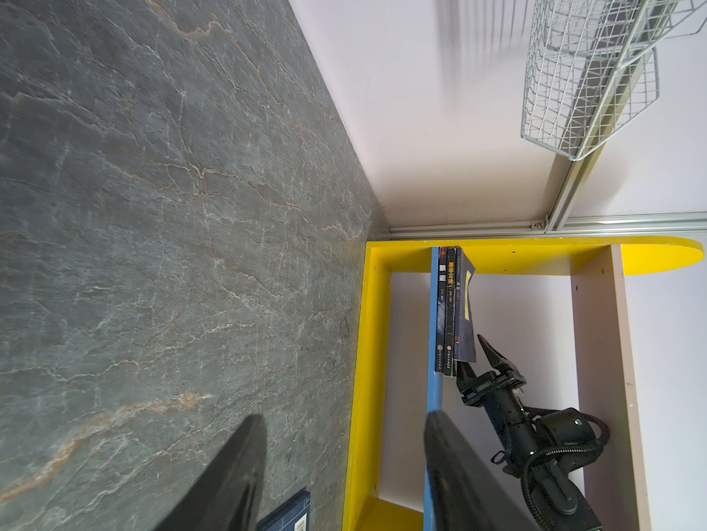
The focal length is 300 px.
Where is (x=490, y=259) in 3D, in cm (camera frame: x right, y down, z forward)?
(27.0, -1.1, 60.6)

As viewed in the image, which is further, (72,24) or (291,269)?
(291,269)

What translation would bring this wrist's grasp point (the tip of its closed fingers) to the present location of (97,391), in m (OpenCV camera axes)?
(-0.140, 0.017, 0.068)

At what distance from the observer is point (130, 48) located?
179 mm

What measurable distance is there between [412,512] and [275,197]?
0.669m

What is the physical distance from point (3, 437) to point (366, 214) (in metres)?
0.558

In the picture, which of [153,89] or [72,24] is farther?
[153,89]

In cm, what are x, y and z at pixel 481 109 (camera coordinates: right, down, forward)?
(21.0, -24.1, 49.8)

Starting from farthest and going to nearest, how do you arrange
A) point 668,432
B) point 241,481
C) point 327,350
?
point 668,432
point 327,350
point 241,481

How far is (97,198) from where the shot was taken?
0.163 m

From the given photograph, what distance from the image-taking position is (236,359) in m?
0.267

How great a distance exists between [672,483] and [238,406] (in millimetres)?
784

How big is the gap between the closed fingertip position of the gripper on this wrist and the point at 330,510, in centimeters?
47.4

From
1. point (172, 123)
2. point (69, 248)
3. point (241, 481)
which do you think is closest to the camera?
point (241, 481)

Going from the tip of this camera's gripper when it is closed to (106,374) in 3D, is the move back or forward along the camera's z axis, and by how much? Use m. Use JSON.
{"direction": "forward", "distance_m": 0.072}

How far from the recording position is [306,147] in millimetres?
385

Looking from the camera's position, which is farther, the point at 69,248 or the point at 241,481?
the point at 69,248

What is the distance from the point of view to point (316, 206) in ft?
1.352

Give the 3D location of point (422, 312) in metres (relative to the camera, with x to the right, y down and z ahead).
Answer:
(0.173, 0.109, 0.763)

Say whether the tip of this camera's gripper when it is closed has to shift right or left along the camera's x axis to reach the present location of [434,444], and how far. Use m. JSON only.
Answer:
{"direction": "right", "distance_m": 0.027}

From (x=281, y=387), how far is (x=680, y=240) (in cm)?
58.5

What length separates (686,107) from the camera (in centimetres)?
44.0

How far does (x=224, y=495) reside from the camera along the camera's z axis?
0.069 metres

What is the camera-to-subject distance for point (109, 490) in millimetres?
168

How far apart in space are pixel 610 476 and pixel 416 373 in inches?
14.00

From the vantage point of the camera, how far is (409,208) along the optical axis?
76.8 cm

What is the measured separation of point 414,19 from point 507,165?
335 millimetres
